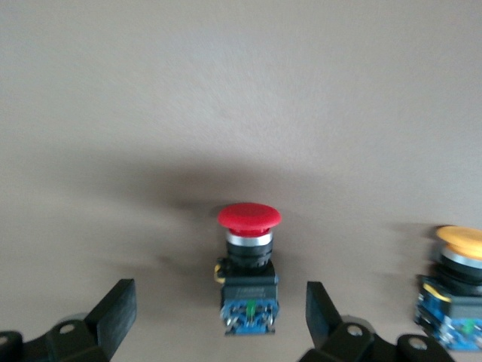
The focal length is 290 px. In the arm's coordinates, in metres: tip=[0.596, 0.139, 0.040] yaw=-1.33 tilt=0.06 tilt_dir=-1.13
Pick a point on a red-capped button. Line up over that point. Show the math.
Red-capped button: pixel (250, 218)
Spot straight below the gripper: (223, 276)
Gap right in the image ≈ 0.016 m
Gap up in the image ≈ 0.036 m
Image right, in the arm's axes = (cos(yaw), sin(yaw)) = (cos(-1.33), sin(-1.33)) = (0.238, -0.971)
Image up, in the arm's axes = (-sin(yaw), cos(yaw)) = (0.971, 0.238)
Move = gap right × image right + gap up × image up = 0.016 × (0.238, -0.971) + 0.036 × (0.971, 0.238) = (0.039, -0.007) m
New position = tip + move = (0.596, 0.139) + (0.039, -0.007) = (0.635, 0.132) m
Distance to move = √(0.039² + (-0.007)²) = 0.040 m
Lined up before the move (within 0.02 m)? 0.040 ≥ 0.02, so no
